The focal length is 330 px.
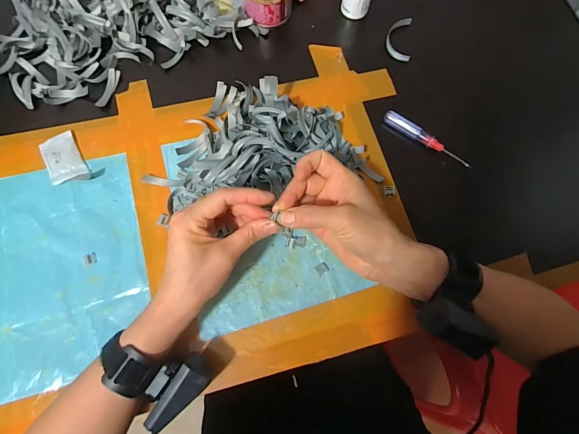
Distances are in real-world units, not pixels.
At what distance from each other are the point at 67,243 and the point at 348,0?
46.9 cm

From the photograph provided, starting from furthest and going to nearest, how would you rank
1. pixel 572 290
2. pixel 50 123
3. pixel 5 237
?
pixel 572 290 > pixel 50 123 > pixel 5 237

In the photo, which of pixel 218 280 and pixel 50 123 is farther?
pixel 50 123

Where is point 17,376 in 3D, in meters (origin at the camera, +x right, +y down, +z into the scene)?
(-0.271, 0.160, 0.333)

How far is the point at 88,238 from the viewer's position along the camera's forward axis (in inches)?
14.84

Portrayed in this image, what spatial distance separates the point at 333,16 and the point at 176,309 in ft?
1.49

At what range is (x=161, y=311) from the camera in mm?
289

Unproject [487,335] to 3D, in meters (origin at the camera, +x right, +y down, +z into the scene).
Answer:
(0.169, 0.101, 0.284)

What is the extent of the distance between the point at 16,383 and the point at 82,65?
382 mm

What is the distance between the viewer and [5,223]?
1.241 ft

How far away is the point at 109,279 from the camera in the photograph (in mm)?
364

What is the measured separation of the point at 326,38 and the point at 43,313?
1.673 ft

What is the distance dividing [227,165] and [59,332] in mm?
248

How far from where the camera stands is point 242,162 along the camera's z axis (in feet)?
1.22

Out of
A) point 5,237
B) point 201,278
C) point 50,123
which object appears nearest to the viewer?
point 201,278

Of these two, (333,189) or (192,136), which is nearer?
(333,189)

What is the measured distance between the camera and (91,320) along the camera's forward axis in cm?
35.0

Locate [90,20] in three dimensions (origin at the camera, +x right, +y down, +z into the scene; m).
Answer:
(-0.266, -0.262, 0.443)

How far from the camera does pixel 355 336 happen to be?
0.35m

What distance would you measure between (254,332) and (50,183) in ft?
0.96

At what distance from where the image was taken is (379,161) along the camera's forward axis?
41.2 cm

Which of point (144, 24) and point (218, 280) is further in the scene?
point (144, 24)

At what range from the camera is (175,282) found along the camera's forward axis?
11.23 inches
